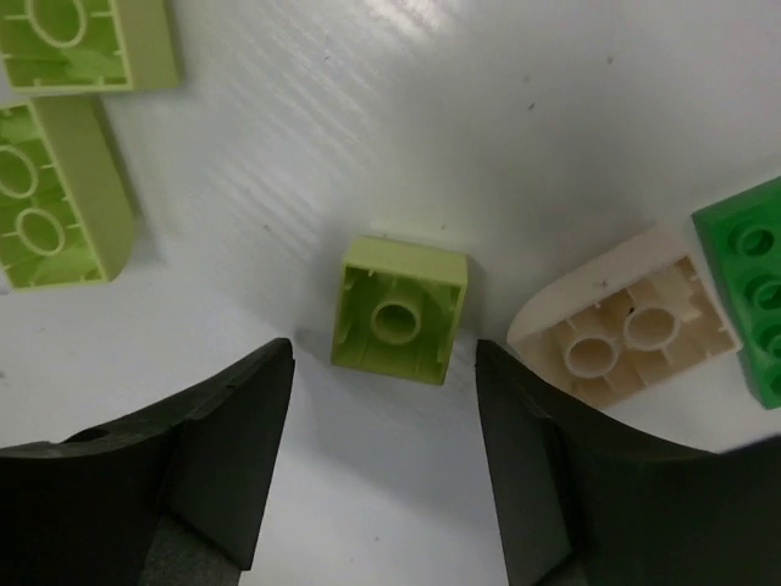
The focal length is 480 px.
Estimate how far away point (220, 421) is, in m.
0.089
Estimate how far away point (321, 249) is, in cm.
14.1
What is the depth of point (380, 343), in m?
0.130
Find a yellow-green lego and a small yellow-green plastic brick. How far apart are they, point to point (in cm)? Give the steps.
Yellow-green lego: at (61, 45), depth ≈ 10.4 cm
Small yellow-green plastic brick: at (403, 292), depth ≈ 12.3 cm
Offset across the image ≈ 9.2 cm
Depth offset = 12.3 - 10.4 = 1.9 cm
Total distance = sqrt(offset across the image^2 + depth offset^2) = sqrt(9.2^2 + 1.9^2) = 9.4 cm
